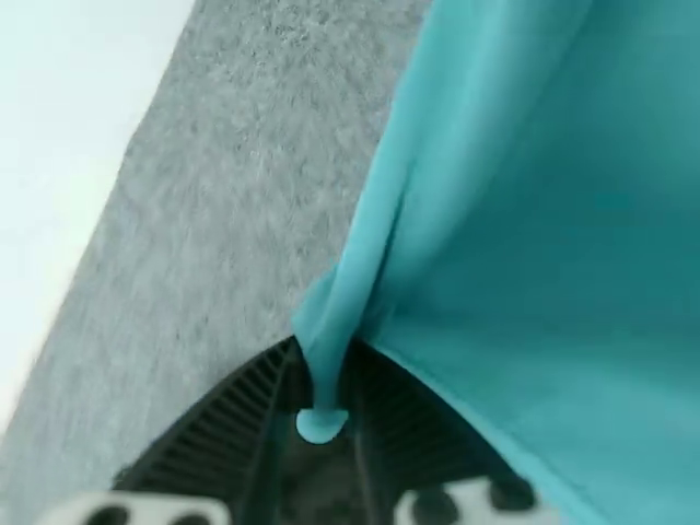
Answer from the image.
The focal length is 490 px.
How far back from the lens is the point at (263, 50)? 274 mm
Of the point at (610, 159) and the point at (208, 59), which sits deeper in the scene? the point at (208, 59)
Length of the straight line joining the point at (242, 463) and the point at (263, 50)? 244 mm
